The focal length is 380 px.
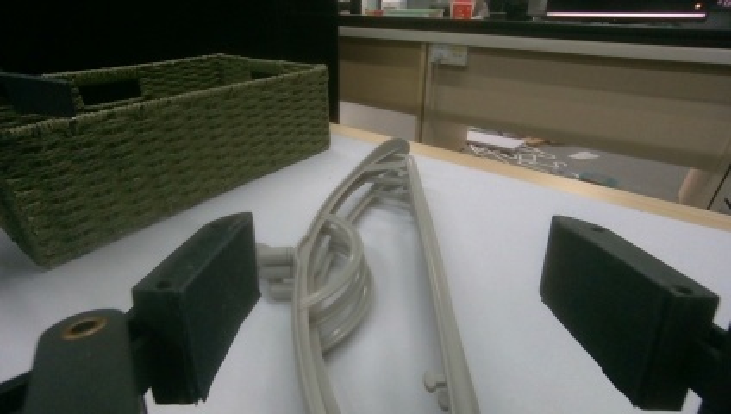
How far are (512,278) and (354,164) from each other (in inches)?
11.03

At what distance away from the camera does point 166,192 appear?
38.7 cm

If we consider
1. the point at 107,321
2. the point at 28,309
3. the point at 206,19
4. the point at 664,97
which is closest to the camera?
the point at 107,321

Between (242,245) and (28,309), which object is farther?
(28,309)

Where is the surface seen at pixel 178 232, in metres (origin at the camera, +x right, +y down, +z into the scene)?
(-0.186, 0.025, 0.373)

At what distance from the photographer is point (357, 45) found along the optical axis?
1975 millimetres

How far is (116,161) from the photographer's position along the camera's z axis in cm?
34.1

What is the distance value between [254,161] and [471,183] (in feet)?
0.89

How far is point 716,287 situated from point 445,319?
235 mm

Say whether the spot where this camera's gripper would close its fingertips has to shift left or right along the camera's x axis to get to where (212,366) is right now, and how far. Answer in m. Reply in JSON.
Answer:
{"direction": "left", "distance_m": 0.039}

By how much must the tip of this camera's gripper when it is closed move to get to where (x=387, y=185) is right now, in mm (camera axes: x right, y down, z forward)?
(17, -31, 315)

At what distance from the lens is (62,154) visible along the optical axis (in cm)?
30.7

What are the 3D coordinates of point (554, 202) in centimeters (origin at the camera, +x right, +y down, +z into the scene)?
(21.5, -0.5, 42.3)

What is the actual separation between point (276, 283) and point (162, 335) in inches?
8.98

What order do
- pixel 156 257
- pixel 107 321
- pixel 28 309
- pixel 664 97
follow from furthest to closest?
pixel 664 97 > pixel 156 257 > pixel 28 309 > pixel 107 321

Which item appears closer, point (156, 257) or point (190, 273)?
point (190, 273)

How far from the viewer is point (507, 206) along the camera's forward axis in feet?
1.37

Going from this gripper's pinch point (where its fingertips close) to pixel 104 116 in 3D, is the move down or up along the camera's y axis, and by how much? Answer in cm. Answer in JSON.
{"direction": "up", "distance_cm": 8.5}

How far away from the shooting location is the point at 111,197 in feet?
1.13

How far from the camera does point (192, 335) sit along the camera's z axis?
6.7 cm

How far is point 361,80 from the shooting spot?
2.06 m

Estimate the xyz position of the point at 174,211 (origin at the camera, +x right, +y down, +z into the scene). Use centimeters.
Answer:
(-20.4, 0.4, 40.1)

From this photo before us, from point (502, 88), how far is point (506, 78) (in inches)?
1.84

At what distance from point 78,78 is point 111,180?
10.87 inches

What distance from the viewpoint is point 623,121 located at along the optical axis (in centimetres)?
143.0

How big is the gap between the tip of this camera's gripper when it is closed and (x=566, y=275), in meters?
0.05

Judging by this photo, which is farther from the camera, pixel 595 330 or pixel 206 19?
pixel 206 19
